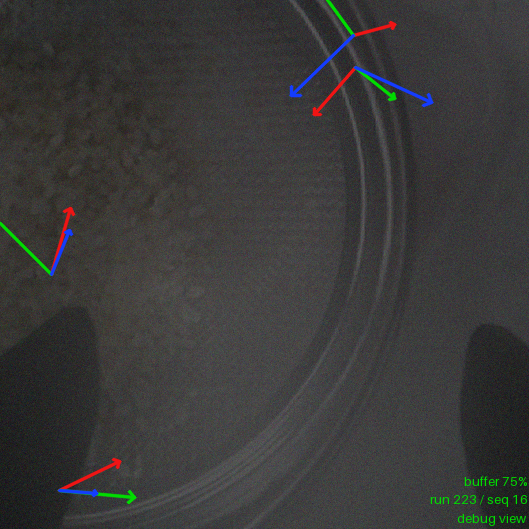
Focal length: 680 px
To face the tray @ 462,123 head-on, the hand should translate 58 millimeters right and 24 millimeters up.
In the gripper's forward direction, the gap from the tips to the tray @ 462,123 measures 112 millimeters.
